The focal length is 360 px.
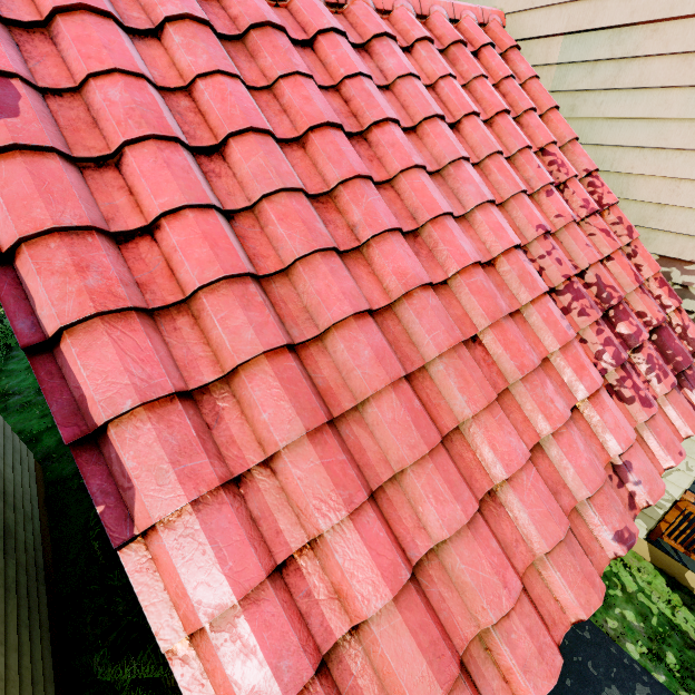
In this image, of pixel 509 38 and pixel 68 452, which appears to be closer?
pixel 509 38

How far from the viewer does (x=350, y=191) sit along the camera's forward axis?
2.31 metres

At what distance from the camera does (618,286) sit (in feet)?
11.4

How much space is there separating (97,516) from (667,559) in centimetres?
911

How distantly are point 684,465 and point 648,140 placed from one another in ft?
12.7

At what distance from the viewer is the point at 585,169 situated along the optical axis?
3829mm

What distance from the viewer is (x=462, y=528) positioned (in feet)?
6.21

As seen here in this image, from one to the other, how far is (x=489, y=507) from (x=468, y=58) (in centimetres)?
402

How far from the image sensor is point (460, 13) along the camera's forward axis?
3.78 metres

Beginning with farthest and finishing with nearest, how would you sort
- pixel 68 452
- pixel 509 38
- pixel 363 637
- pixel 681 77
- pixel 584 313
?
pixel 68 452 > pixel 509 38 > pixel 681 77 > pixel 584 313 > pixel 363 637

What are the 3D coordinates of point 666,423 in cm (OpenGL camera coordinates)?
(282, -68, -313)

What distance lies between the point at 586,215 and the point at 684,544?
489cm

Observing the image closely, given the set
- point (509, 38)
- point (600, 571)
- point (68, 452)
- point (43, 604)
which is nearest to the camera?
point (600, 571)

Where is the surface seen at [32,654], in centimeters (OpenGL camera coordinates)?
(-358, -350, -406)

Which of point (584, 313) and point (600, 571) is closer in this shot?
point (600, 571)

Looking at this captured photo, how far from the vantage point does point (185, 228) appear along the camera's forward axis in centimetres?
177

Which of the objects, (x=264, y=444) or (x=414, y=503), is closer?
(x=264, y=444)

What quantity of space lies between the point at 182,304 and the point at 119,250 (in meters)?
0.37

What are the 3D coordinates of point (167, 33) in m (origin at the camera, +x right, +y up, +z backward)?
(-1.07, 1.87, -2.15)

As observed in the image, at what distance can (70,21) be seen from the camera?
1.88 metres

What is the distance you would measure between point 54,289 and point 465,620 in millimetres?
2451

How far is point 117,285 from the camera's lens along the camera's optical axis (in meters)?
1.56

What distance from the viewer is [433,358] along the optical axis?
86.1 inches
